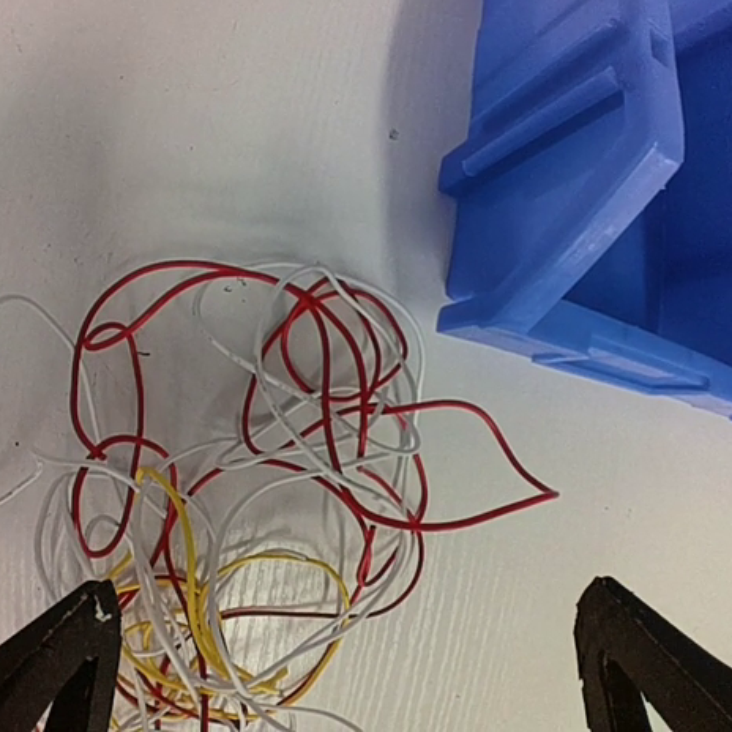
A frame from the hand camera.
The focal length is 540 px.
Measured left/right from the fingertips, the blue bin seen at [699, 281] sits 17.0 centimetres to the right.
To be level with the blue bin seen at [699, 281], the gripper must still advance 15.3 centimetres.
To face the blue bin seen at [699, 281] head-on, the arm should shift in its camera frame up.
